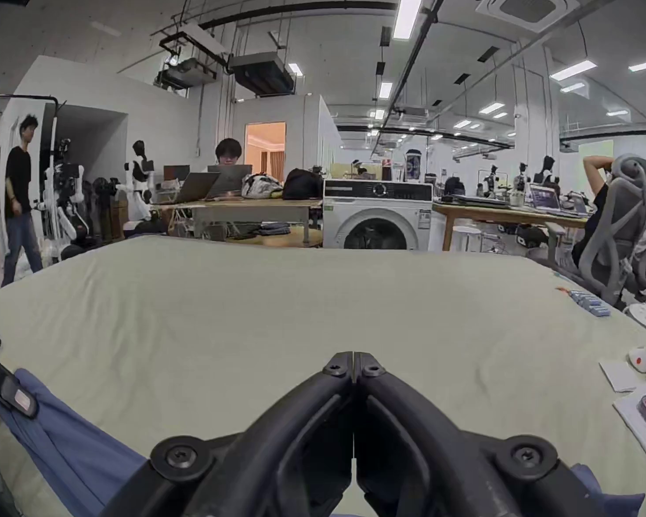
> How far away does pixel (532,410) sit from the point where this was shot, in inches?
Around 8.0 in.
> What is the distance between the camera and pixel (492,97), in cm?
Around 521.8 cm.
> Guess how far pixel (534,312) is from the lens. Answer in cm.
Around 43.1 cm.
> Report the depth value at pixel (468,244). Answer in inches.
Around 80.5 in.
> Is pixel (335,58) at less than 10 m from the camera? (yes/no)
Yes.
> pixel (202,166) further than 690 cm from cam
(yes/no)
No.
